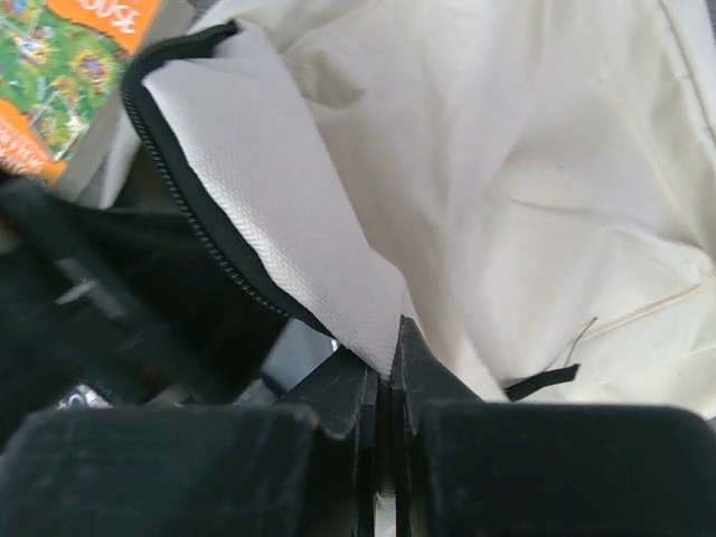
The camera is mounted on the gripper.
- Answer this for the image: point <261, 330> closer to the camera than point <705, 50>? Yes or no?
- Yes
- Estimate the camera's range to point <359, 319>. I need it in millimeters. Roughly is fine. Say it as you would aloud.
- One hundred fifteen millimetres
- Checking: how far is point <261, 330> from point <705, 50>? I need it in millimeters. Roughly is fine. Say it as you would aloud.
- Two hundred fifty-nine millimetres
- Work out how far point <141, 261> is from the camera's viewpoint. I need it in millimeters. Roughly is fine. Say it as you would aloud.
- One hundred seventy-two millimetres
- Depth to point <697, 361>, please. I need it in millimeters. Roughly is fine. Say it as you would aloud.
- Two hundred sixty-five millimetres
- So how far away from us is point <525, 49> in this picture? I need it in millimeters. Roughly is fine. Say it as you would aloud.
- Two hundred seventy-two millimetres
